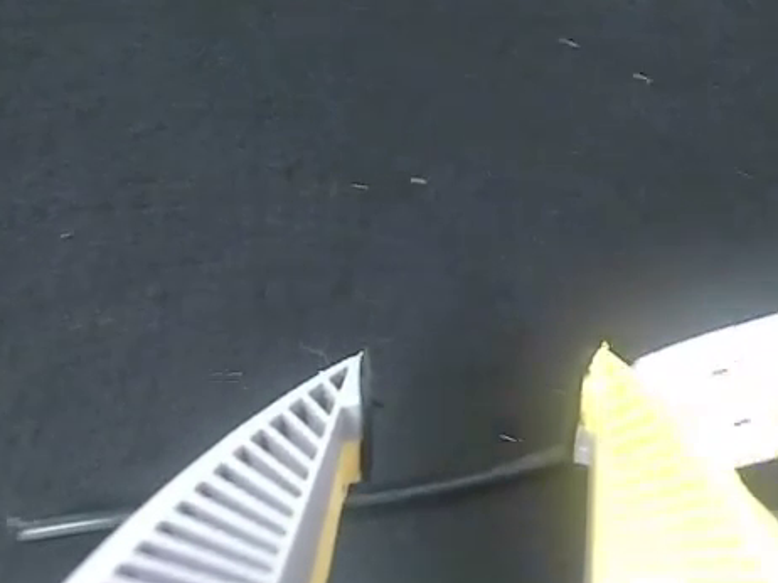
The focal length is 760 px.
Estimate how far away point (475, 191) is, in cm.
20.8
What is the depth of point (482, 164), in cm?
21.2
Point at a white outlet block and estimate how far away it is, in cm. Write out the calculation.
Position in the image: (765, 390)
Endpoints: (737, 326), (774, 458)
Size in pixels = sqrt((774 - 737)^2 + (458 - 326)^2) = 137 px
Physical size ≈ 3.1 cm
Distance = focal length * physical size / size in pixels = 760 * 3.1 / 137 = 17.2 cm
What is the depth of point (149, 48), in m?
0.21
